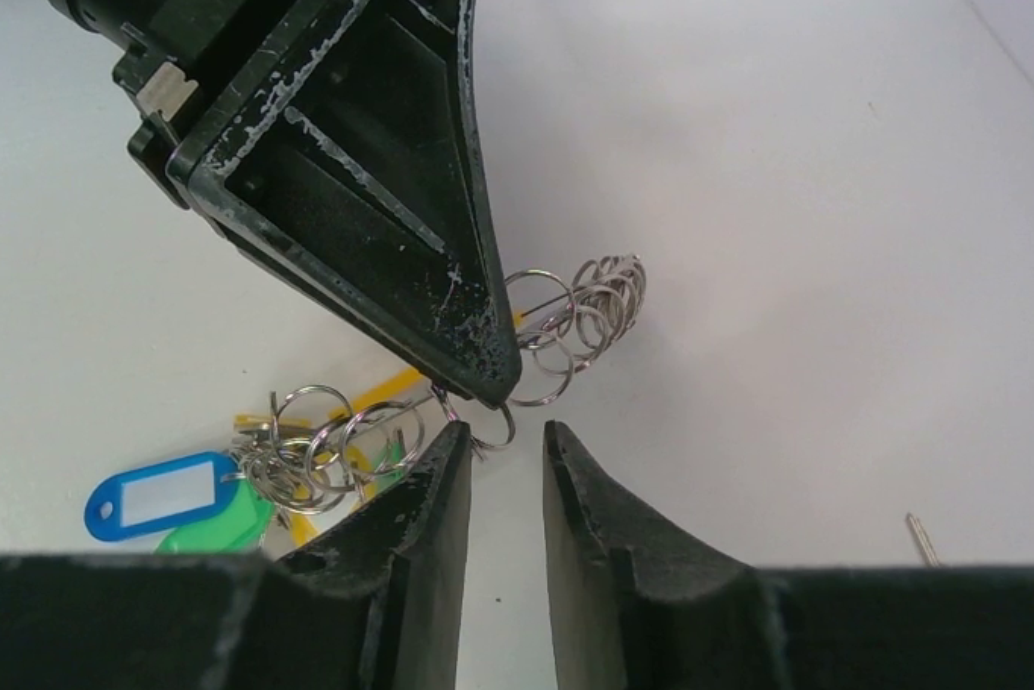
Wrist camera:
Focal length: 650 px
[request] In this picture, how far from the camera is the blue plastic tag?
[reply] 8.3 in.
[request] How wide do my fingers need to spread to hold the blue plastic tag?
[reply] 0.8 in.
